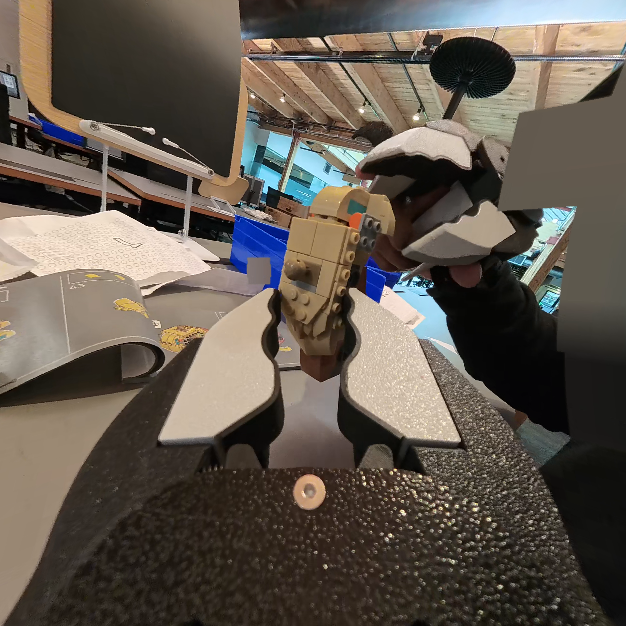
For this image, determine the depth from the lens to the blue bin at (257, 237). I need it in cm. 49.7 cm
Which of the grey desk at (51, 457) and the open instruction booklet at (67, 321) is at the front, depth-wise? The grey desk
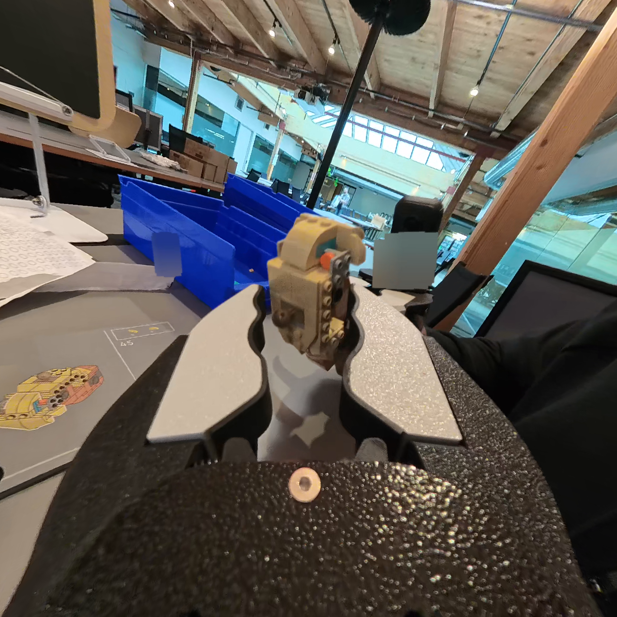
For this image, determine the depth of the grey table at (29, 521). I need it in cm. 12.9 cm
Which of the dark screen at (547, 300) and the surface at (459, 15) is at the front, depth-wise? The dark screen at (547, 300)
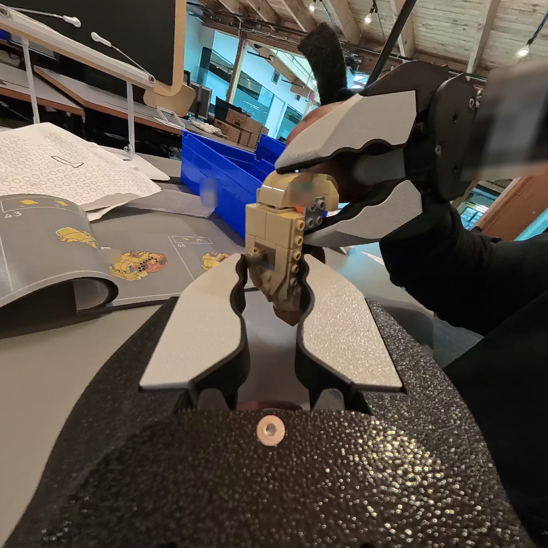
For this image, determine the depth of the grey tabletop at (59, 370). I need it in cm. 14.5 cm
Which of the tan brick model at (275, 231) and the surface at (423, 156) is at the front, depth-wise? The tan brick model at (275, 231)
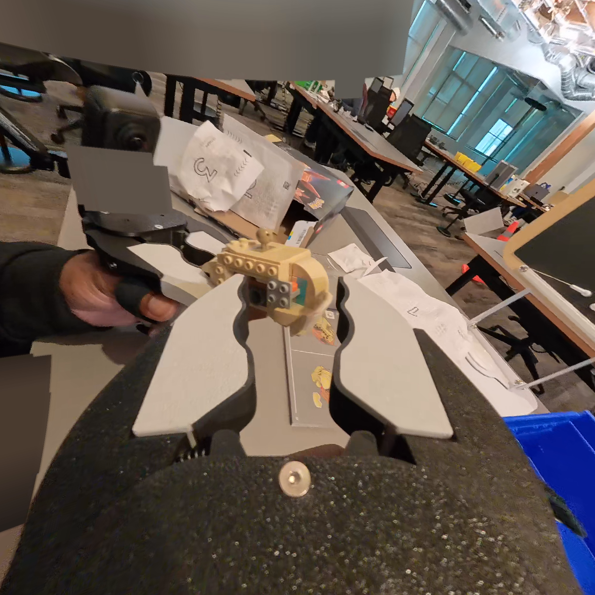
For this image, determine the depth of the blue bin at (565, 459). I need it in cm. 36.9 cm
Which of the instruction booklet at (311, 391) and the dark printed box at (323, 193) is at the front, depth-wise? The instruction booklet
